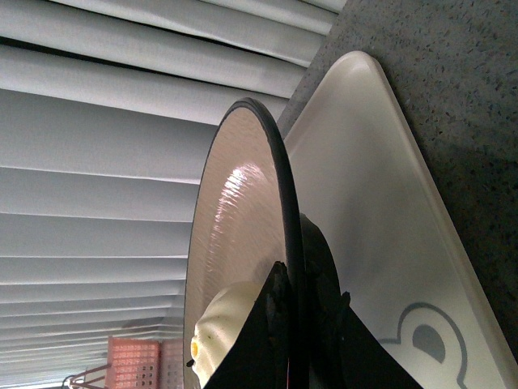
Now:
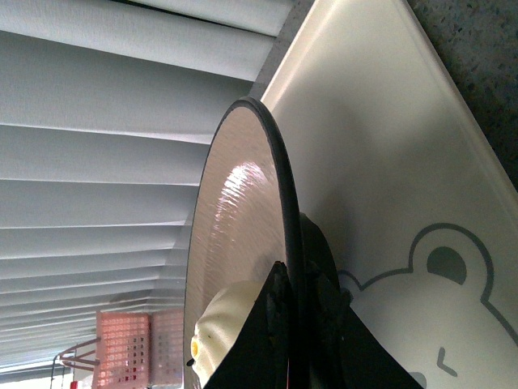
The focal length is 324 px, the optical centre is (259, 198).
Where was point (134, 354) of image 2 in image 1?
[143, 383]
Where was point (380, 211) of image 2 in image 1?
[374, 280]
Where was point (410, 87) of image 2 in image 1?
[399, 175]
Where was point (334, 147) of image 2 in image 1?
[336, 213]
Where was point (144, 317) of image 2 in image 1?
[154, 344]
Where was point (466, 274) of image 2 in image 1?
[445, 354]
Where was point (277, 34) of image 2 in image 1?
[289, 97]
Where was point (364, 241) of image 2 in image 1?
[360, 306]
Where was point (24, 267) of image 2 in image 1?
[44, 291]
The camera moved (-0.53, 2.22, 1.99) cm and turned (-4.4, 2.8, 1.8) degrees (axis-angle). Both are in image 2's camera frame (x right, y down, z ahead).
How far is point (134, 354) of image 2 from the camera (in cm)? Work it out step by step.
Same point in image 1: (143, 383)
Lens distortion: small
Without the rotation = (143, 383) rotated by (4.4, -2.8, -1.8) degrees = (135, 358)
Parallax in y = 358 - 354 = 4 px, too small to triangulate
Estimated depth ~ 105.8 cm
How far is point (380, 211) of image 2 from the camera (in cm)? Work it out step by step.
Same point in image 1: (374, 280)
Lens distortion: small
Without the rotation = (374, 280) rotated by (4.4, -2.8, -1.8) degrees = (357, 250)
Parallax in y = 250 - 211 = 39 px
Pixels from centre = 250 - 198 = 52 px
Depth = (focal length * move down - pixels from centre * move ahead) / parallax = (324 * 2.22 - 52 * 1.99) / 39 = (719.28 - 103.48) / 39 = 615.8 / 39 = 15.8 cm
